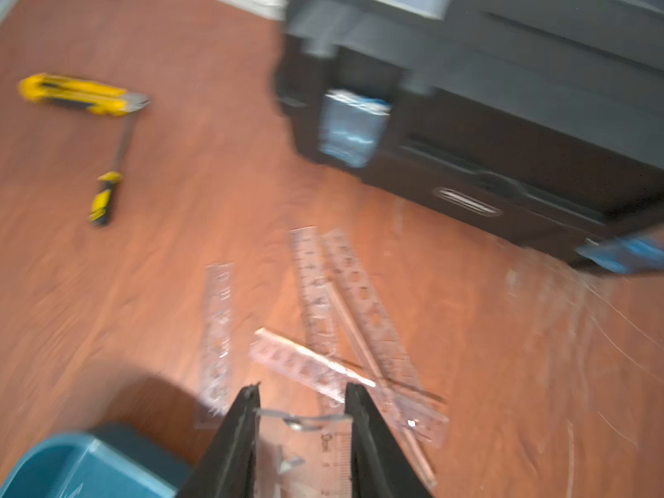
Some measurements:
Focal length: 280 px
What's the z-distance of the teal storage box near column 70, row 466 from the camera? 260 millimetres
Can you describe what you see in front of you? I see a reddish-brown wood-look surface with a large black toolbox at the top right and part of a teal bin at the bottom left. A yellow utility knife and a small screwdriver lie at the upper left, while several clear strips and thin sticks are scattered near the middle. My dark gripper fingers show at the bottom edge.
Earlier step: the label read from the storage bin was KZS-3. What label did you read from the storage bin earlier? The label I read earlier was KZS-3.
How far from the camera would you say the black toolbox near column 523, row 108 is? 183 millimetres
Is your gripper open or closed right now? It looks at least partly open, with a gap visible between the two dark fingers.
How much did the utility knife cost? Can't tell from the photo.
